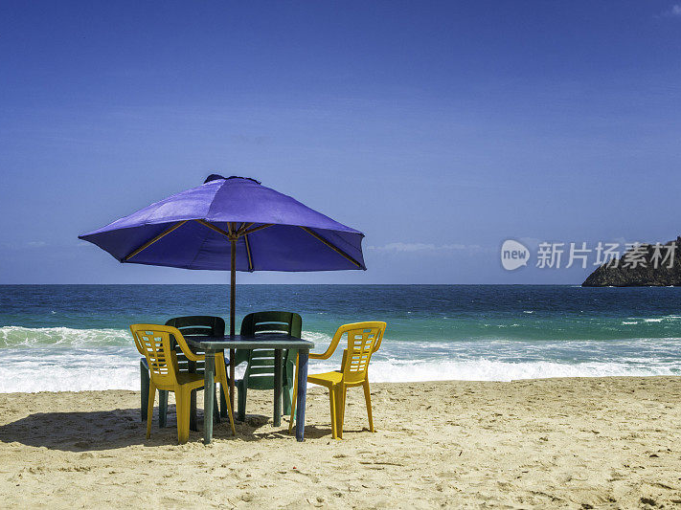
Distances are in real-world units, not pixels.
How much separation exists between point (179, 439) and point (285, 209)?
2.06 m

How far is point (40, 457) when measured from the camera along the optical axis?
426cm

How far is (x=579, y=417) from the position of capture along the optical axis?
5950 mm

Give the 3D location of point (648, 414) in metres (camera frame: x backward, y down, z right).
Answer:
(-6.07, 1.67, 3.21)

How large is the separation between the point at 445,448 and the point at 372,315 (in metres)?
26.6

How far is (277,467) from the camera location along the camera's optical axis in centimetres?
396

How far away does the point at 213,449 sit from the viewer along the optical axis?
4510 millimetres

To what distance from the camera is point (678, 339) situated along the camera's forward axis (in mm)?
17241

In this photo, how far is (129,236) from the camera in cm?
533

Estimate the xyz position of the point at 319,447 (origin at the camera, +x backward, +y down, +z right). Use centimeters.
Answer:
(-462, 154, -17)

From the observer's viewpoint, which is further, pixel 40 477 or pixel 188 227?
pixel 188 227

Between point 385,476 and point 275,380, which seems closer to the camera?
point 385,476

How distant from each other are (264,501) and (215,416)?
90.4 inches

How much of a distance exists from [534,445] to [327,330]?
15.6 metres

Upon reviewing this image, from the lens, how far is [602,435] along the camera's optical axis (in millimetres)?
5072

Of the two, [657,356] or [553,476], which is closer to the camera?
[553,476]

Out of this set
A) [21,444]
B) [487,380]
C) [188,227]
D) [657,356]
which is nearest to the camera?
[21,444]

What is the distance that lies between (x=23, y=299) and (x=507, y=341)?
38403mm

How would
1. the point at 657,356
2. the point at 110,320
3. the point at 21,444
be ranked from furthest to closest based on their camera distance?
the point at 110,320
the point at 657,356
the point at 21,444

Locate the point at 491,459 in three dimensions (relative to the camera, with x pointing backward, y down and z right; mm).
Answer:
(-4199, 1483, 1093)

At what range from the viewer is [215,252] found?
6.11 meters

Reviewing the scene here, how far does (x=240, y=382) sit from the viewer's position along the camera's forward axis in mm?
5476

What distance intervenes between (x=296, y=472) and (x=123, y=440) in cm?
183
